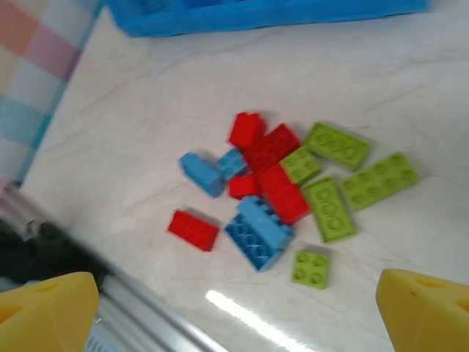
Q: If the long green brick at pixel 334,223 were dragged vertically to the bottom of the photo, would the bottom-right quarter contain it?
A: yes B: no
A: A
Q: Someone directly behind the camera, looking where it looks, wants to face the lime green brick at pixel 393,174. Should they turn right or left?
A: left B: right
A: B
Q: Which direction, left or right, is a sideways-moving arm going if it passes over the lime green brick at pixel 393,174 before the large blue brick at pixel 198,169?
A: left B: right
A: A
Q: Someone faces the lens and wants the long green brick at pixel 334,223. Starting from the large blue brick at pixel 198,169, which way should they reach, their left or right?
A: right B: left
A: B
